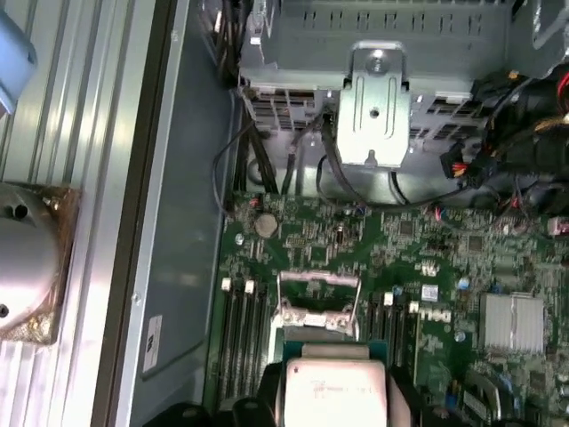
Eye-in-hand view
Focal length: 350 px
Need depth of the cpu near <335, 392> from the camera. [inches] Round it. 5
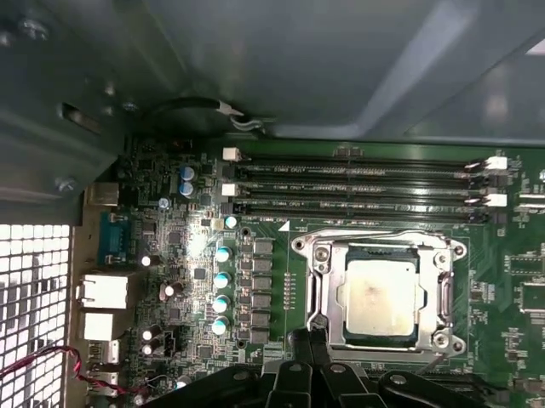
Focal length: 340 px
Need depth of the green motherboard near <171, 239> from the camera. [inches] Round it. 8
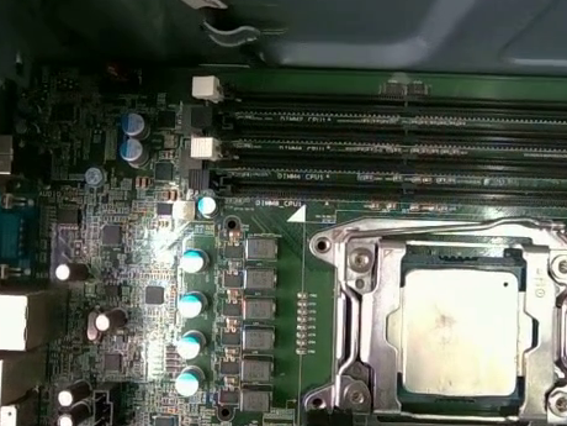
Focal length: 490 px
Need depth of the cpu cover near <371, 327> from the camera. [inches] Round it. 6
